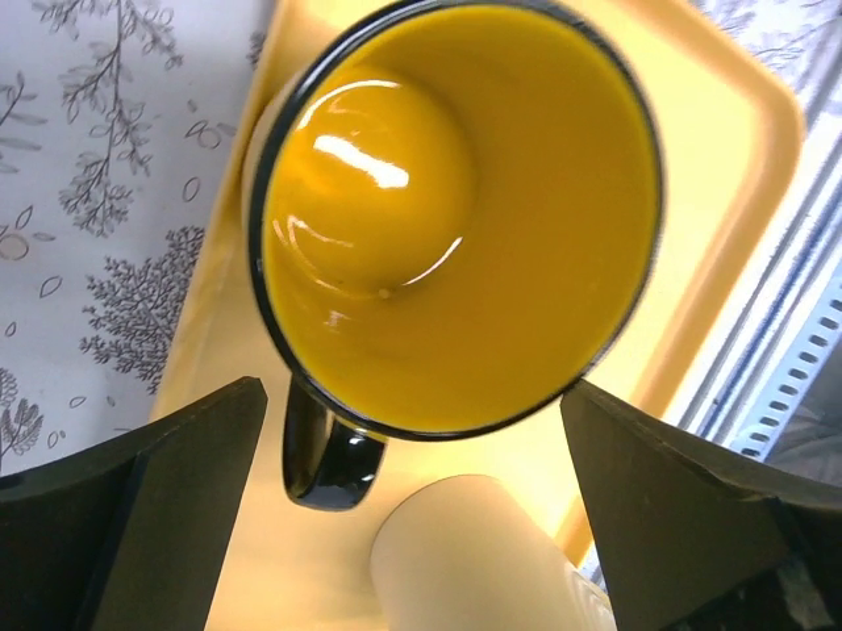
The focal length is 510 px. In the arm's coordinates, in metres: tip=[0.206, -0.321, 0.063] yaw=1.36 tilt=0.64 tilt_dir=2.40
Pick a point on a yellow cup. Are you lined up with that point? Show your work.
Yellow cup: pixel (461, 224)
Going straight down, the gripper lands at: (411, 386)
Gap right in the picture ~ 0.032 m
Gap up in the picture ~ 0.040 m
Picture right, in the arm's axes = (cos(yaw), sin(yaw)) = (cos(1.36), sin(1.36)) = (0.209, 0.978)
Picture up, in the arm's axes = (-sin(yaw), cos(yaw)) = (-0.978, 0.209)
Move = gap right * picture right + gap up * picture up = 0.032 * (0.209, 0.978) + 0.040 * (-0.978, 0.209) = (-0.032, 0.040) m
Goal = tip + move = (0.206, -0.321) + (-0.032, 0.040) = (0.174, -0.281) m
Length of the move = sqrt((-0.032)**2 + 0.040**2) = 0.051 m
Lined up (within 0.02 m)? 0.051 >= 0.02, so no
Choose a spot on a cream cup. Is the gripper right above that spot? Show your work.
Cream cup: pixel (474, 559)
Going straight down, the gripper lands at: (411, 386)
Gap right in the picture ~ 0.029 m
Gap up in the picture ~ -0.081 m
Picture right, in the arm's axes = (cos(yaw), sin(yaw)) = (cos(1.36), sin(1.36)) = (0.209, 0.978)
Picture up, in the arm's axes = (-sin(yaw), cos(yaw)) = (-0.978, 0.209)
Move = gap right * picture right + gap up * picture up = 0.029 * (0.209, 0.978) + (-0.081) * (-0.978, 0.209) = (0.085, 0.011) m
Goal = tip + move = (0.206, -0.321) + (0.085, 0.011) = (0.291, -0.310) m
Length of the move = sqrt(0.085**2 + 0.011**2) = 0.086 m
Lined up (within 0.02 m)? 0.086 >= 0.02, so no
